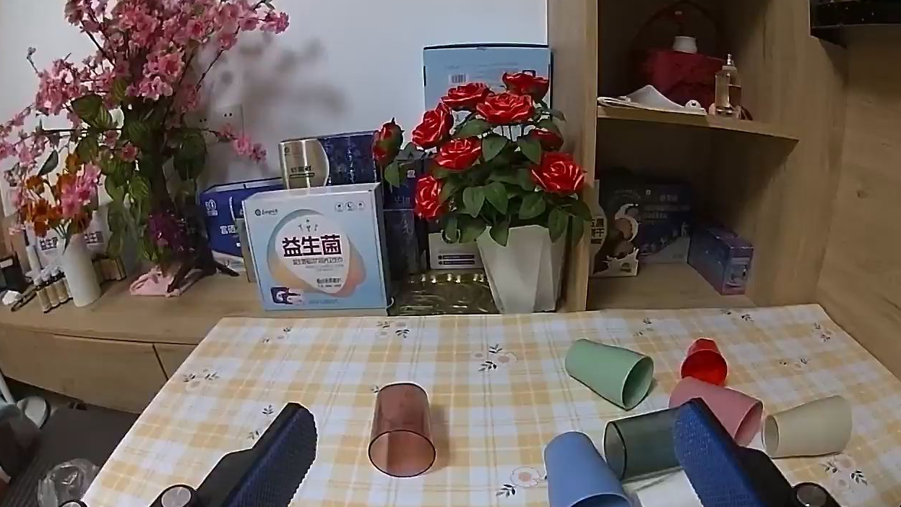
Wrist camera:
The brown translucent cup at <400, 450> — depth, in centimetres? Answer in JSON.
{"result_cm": 41.9}
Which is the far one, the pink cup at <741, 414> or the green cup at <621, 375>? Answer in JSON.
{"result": "green cup"}
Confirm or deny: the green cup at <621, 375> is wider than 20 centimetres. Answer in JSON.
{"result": false}
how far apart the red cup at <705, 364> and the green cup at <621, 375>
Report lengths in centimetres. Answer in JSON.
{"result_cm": 15.8}
